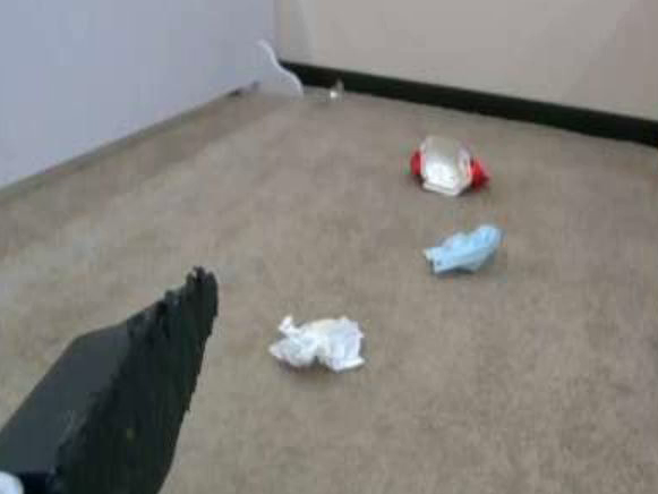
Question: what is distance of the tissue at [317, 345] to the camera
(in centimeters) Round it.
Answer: 61 cm.

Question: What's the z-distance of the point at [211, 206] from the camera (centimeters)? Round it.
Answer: 99 cm.

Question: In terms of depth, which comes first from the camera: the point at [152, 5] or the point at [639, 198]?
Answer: The point at [639, 198].

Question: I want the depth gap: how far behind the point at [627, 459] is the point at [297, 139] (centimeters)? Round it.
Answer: 80 cm.

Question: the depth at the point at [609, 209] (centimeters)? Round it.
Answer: 103 cm.

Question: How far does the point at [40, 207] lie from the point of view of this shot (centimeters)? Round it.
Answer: 98 cm.

